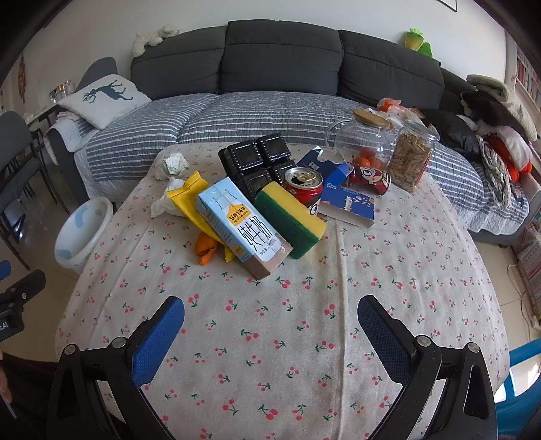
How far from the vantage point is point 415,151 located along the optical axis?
1.093ft

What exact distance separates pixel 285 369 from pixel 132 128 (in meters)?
0.775

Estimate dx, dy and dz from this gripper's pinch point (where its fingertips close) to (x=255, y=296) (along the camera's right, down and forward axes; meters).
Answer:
(-0.020, 0.031, 0.106)

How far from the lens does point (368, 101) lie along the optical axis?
757 mm

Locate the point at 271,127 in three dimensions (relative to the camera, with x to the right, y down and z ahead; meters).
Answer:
(-0.003, -0.297, 0.501)

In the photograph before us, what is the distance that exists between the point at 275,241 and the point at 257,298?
0.069 m

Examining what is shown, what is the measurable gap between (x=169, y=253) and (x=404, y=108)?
0.959 metres

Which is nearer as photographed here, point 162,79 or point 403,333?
point 403,333

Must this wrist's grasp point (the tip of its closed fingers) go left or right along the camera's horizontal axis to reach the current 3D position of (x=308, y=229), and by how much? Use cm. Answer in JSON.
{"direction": "right", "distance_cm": 4.0}

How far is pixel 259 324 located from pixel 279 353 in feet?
0.129

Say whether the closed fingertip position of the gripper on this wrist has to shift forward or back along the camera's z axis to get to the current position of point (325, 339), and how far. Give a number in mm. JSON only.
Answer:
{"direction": "forward", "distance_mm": 68}

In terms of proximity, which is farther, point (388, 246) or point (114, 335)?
point (388, 246)

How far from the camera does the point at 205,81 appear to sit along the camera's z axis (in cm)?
77.5

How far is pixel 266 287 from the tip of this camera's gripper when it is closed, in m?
0.117

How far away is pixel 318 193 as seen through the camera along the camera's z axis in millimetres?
247

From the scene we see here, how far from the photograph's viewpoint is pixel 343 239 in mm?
289

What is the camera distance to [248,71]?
2.430 feet

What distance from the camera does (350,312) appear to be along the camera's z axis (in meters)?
0.216

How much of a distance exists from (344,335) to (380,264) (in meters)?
0.122

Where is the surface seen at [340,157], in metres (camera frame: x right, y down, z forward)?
(0.130, -0.153, 0.359)

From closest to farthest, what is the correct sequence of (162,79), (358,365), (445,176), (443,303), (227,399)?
(227,399) → (358,365) → (443,303) → (445,176) → (162,79)

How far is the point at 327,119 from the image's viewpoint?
501 millimetres

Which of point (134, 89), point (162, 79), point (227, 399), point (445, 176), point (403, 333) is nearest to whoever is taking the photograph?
point (403, 333)

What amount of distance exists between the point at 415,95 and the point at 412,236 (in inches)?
36.77

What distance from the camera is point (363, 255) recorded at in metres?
0.274

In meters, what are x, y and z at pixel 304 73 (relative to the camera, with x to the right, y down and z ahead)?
(0.152, -0.764, 0.737)
